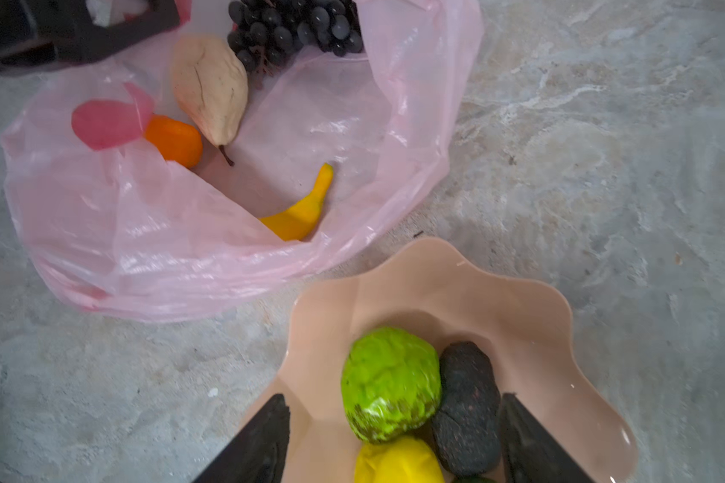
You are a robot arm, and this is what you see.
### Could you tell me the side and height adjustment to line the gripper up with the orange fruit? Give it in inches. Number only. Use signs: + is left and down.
7.8, -2.1

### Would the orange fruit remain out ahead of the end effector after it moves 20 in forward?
No.

